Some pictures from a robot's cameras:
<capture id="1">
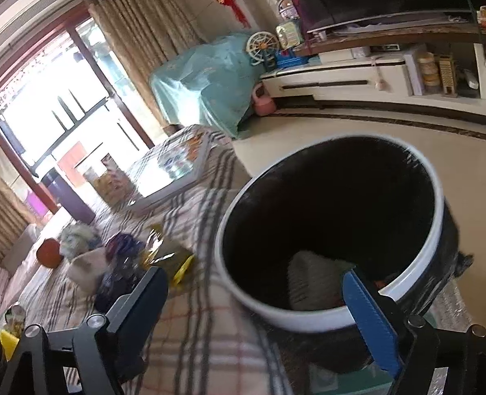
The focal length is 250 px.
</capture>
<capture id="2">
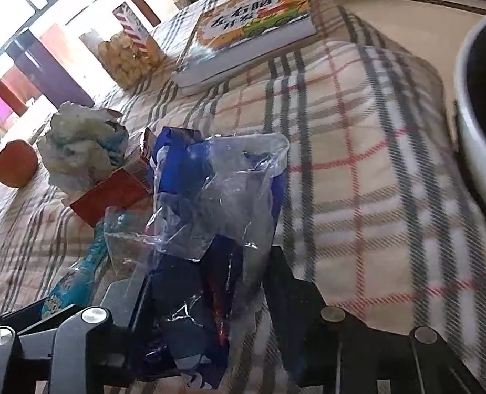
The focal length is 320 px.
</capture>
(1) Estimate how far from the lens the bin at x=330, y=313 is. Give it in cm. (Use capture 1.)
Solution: 12.6
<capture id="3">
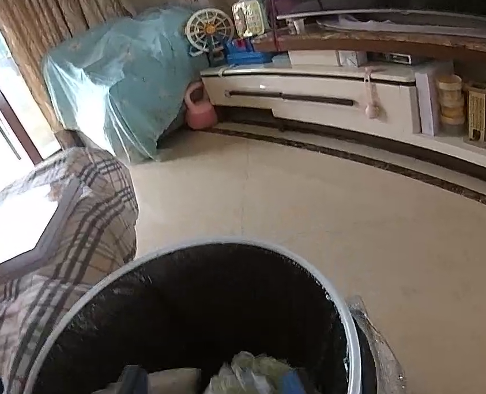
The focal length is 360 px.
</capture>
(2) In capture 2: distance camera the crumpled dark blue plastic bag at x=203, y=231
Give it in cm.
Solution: 9.7
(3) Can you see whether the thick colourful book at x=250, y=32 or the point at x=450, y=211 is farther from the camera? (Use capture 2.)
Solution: thick colourful book at x=250, y=32
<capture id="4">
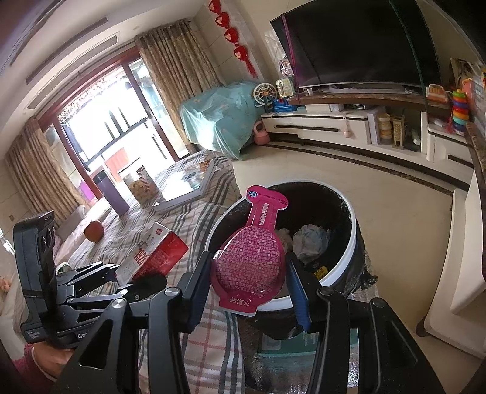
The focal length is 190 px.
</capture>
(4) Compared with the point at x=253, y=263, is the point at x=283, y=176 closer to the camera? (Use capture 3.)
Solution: Nope
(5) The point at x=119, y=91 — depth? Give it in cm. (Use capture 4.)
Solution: 241.1
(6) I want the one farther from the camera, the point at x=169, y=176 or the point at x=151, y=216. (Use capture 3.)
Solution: point at x=169, y=176
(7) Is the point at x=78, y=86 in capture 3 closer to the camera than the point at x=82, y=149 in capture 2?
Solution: Nope
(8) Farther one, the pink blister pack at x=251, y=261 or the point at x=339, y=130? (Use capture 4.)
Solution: point at x=339, y=130
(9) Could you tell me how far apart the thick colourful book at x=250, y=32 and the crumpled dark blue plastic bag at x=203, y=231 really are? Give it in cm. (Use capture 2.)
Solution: 26.3
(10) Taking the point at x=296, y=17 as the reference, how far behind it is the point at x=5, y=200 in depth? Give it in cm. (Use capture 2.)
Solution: 22.7
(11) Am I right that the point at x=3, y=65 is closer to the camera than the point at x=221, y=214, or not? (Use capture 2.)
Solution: Nope
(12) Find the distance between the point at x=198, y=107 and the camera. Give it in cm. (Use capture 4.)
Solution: 196.8
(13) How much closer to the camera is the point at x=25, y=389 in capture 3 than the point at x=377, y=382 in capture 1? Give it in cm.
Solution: 6.4
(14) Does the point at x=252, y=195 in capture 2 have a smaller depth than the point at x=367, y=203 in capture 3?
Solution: Yep
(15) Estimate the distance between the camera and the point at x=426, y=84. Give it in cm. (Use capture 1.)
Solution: 85.8
